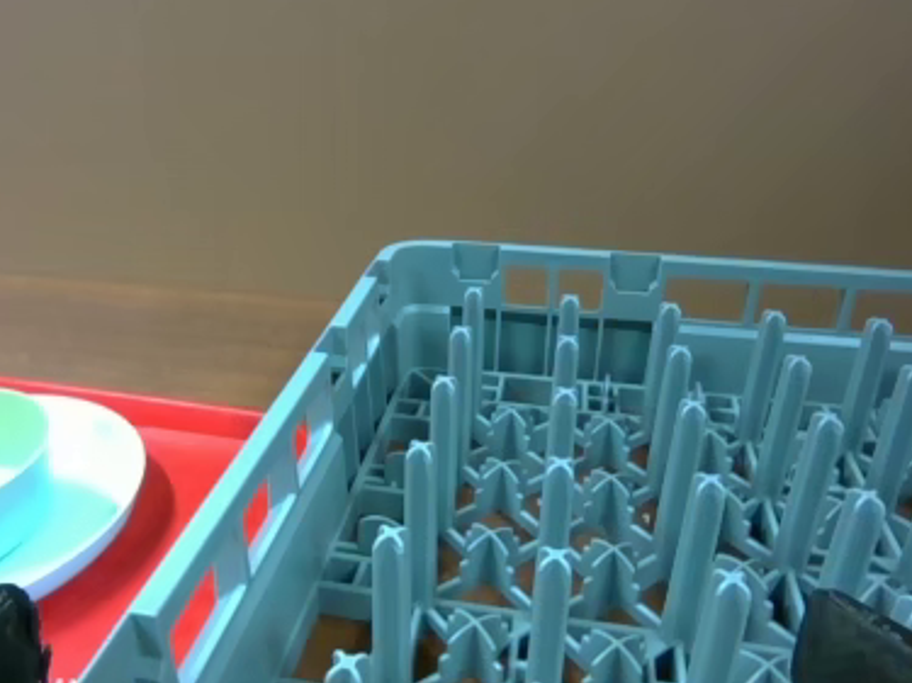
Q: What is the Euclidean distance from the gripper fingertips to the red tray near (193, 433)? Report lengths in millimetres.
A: I'd put it at 397 mm.
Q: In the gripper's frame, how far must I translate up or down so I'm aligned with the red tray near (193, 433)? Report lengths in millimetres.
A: Go 177 mm down.
